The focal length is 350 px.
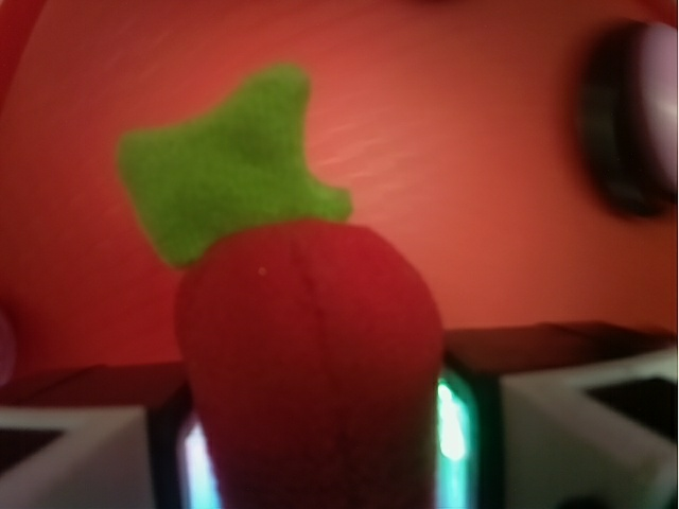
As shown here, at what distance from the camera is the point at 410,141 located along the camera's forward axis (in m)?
0.132

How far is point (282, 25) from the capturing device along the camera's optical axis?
0.122 m

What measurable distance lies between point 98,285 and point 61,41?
0.291 feet

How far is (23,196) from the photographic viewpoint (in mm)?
118

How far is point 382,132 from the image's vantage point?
130 millimetres

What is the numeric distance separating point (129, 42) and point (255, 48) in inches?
1.74

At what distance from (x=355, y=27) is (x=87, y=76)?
98 millimetres

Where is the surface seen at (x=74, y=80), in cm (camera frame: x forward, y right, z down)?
(11.5, -8.8, -6.4)

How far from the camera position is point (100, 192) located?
0.121 meters

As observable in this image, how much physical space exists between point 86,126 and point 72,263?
49 millimetres

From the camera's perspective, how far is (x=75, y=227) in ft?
0.397

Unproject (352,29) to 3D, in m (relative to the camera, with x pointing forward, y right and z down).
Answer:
(0.125, 0.011, -0.085)

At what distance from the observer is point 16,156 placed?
11.6 centimetres

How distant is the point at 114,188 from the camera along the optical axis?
121 mm

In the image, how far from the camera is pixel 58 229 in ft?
0.395

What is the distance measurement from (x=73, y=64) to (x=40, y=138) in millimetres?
29

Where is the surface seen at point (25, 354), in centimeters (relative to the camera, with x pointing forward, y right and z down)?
(12.3, -11.2, 3.6)

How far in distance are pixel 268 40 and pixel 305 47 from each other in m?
0.013
